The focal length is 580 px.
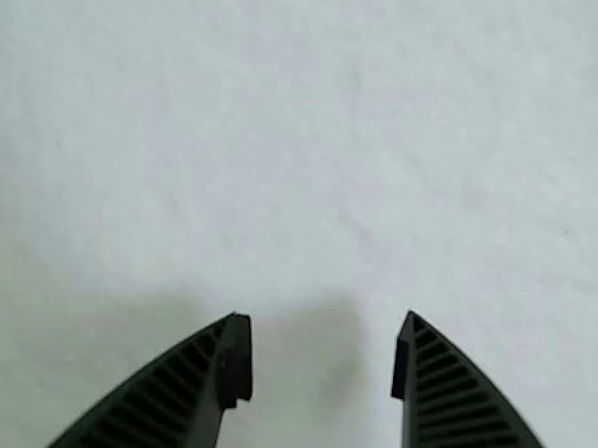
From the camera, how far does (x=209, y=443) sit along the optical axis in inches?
4.12

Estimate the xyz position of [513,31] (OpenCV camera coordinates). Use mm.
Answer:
(52, -46, 146)

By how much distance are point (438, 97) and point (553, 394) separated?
0.243 ft

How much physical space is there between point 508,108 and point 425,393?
0.076 metres

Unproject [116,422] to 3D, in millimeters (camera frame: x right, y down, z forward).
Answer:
(-29, 32, 92)

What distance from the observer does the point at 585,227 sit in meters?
0.137

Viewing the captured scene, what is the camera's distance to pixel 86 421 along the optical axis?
0.300ft

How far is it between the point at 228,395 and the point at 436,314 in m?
0.052

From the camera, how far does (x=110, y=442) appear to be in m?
0.088

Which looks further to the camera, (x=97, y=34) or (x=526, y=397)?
(x=97, y=34)

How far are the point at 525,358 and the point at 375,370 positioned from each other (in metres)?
0.034

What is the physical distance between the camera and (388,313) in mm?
136

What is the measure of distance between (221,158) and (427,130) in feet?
0.166

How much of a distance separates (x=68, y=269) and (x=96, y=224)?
13 millimetres

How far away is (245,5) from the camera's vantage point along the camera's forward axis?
15.1 cm

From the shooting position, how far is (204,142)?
146mm

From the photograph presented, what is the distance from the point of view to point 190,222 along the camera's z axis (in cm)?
14.3

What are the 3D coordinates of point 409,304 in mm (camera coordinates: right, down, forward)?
(26, 19, 136)

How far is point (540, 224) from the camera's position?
0.138 m
